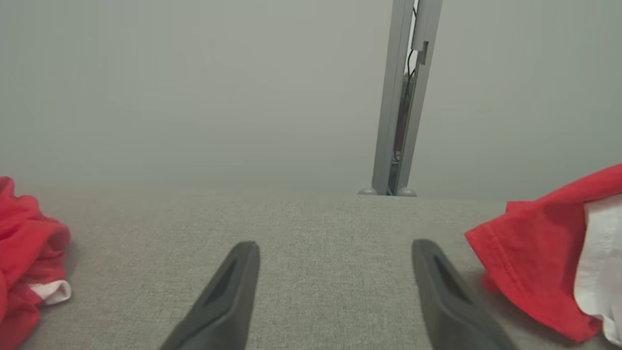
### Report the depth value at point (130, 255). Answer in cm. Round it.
30 cm.

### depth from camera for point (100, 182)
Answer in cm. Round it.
75 cm.

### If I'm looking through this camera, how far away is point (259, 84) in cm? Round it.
65 cm.

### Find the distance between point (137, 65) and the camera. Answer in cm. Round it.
65 cm.

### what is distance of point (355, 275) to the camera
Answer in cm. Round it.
27 cm.

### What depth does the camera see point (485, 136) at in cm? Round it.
66 cm.

